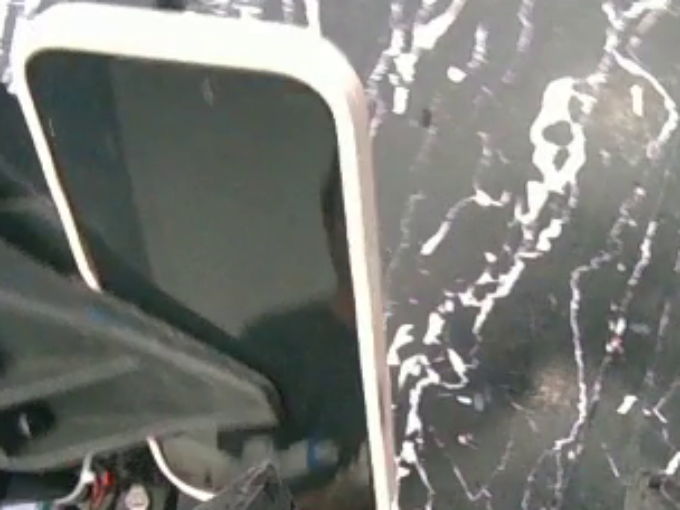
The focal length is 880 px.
<question>The spot at <14, 486> — depth? Tell me briefly.</question>
<answer>That's 52.2 cm.</answer>
<question>The spot at <7, 417> — depth? Tell me briefly.</question>
<answer>That's 24.7 cm.</answer>
<question>The spot at <229, 191> — depth? Tell me briefly.</question>
<answer>That's 19.6 cm.</answer>
<question>The spot at <520, 403> — depth? Tell me briefly.</question>
<answer>That's 35.1 cm.</answer>
<question>The spot at <195, 466> — depth? Tell me briefly.</question>
<answer>That's 26.3 cm.</answer>
<question>The spot at <665, 444> — depth? Tell me briefly.</question>
<answer>That's 30.3 cm.</answer>
<question>the camera and the spot at <663, 90> more than 80 cm apart? Return a boolean.</question>
<answer>false</answer>
